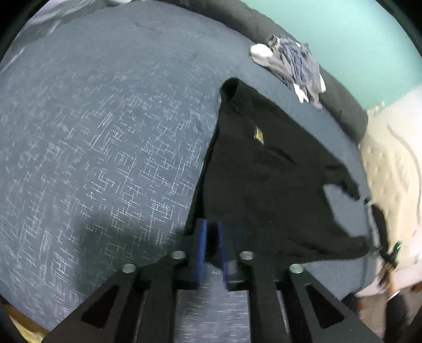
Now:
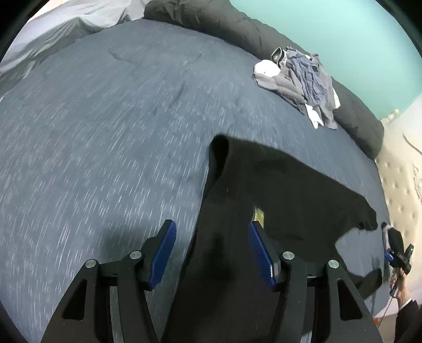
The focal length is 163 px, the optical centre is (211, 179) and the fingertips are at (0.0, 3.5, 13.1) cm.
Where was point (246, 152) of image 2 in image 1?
[248, 91]
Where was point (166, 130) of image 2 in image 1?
[189, 73]
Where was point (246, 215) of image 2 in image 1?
[251, 130]
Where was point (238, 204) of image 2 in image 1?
[244, 121]
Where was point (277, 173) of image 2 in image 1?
[271, 115]
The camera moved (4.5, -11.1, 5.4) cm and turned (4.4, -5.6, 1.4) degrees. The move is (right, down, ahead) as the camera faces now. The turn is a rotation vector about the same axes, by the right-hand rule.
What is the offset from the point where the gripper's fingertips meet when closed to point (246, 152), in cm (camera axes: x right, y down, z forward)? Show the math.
Same point in image 1: (248, 91)
Lens distortion: too large to triangulate
Estimated depth ~ 22.4 cm
Right of the camera = (x - centre x) * depth / focal length = (246 - 211) * 22.4 / 163 = 4.8 cm
Down from the camera = (y - centre y) * depth / focal length = (152 - 179) * 22.4 / 163 = -3.7 cm
Offset = (right, down, depth) - fingertips = (4.8, -3.7, 22.4) - (0.0, 3.5, 13.1) = (4.8, -7.2, 9.3) cm
Between the fingers? no
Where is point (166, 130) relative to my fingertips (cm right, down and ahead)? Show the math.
Same point in image 1: (189, 73)
Lens distortion: too large to triangulate
Estimated depth ~ 22.5 cm
Right of the camera ~ -6.7 cm
Down from the camera ~ -7.2 cm
Offset = (right, down, depth) - fingertips = (-6.7, -7.2, 22.5) - (0.0, 3.5, 13.1) = (-6.7, -10.7, 9.4) cm
Between the fingers? no
